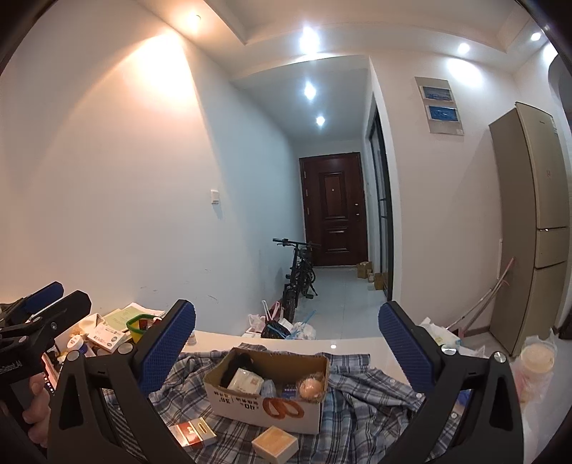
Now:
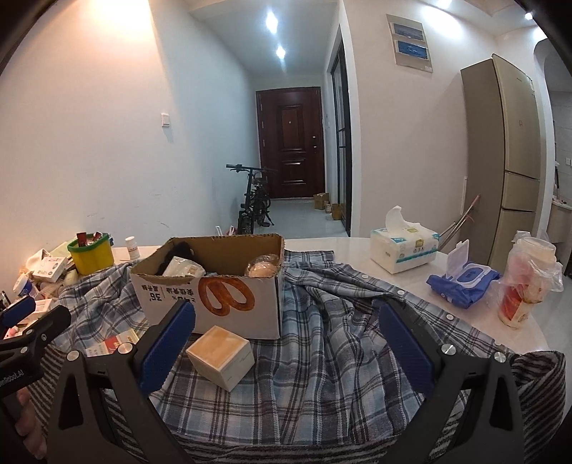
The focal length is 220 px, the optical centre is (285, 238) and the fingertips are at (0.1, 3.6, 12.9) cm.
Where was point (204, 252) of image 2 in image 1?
[262, 362]
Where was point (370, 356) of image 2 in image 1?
[381, 448]
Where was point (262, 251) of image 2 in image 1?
[311, 369]
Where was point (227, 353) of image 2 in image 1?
[282, 446]
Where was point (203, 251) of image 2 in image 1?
[261, 361]
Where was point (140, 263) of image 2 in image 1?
[210, 370]
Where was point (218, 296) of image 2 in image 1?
[277, 408]
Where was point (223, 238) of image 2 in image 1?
[279, 355]
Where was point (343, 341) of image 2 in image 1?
[363, 439]
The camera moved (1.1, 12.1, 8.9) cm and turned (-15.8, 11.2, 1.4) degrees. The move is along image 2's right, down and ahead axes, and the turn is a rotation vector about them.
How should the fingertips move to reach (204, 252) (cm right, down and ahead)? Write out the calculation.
Match in image 1: (262, 362)
Lens distortion: too large to triangulate
Depth by eye ~ 35.8 cm
Right of the camera ~ -13.8 cm
Down from the camera ~ 2.4 cm
From the fingertips = (right, down, depth) - fingertips = (-13.8, 2.4, 35.8) - (0.1, 3.6, 12.9) = (-13.9, -1.2, 22.9) cm
Between the fingers? no
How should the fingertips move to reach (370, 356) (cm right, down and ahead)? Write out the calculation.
Match in image 1: (381, 448)
Lens distortion: too large to triangulate
Depth by eye ~ 20.7 cm
Right of the camera ~ 9.5 cm
Down from the camera ~ 13.2 cm
From the fingertips = (right, down, depth) - fingertips = (9.5, 13.2, 20.7) - (0.1, 3.6, 12.9) = (9.4, 9.6, 7.8) cm
Between the fingers? no
